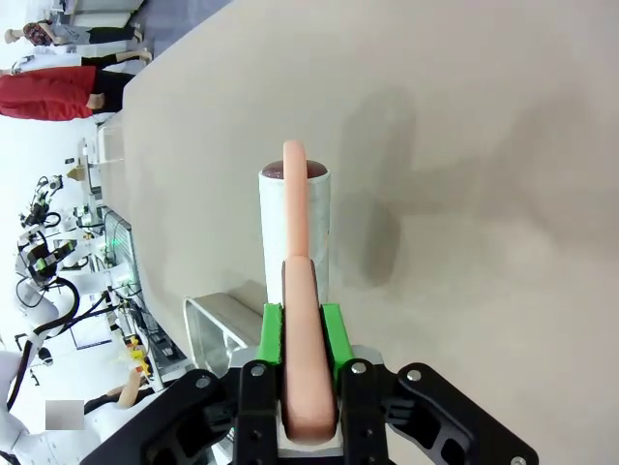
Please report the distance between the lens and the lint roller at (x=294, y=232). Close to 6.4 inches.
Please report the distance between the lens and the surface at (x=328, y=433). Close to 3.8 inches.
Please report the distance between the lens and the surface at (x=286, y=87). Close to 11.5 inches.
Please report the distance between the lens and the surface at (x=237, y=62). Close to 13.5 inches.
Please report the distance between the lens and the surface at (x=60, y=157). Close to 144.2 inches.
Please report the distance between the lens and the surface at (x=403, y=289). Close to 9.5 inches.
